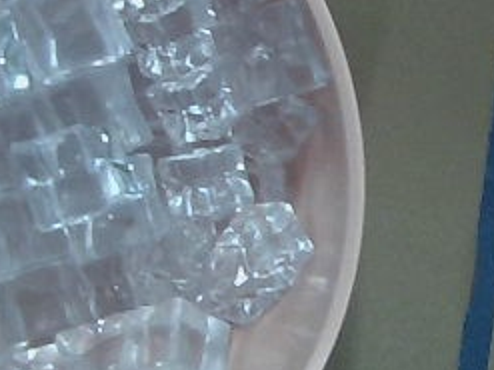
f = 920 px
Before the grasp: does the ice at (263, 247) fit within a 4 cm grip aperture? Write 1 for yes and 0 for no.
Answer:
1
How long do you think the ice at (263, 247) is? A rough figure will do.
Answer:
~4 cm
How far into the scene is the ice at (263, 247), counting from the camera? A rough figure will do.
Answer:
~26 cm
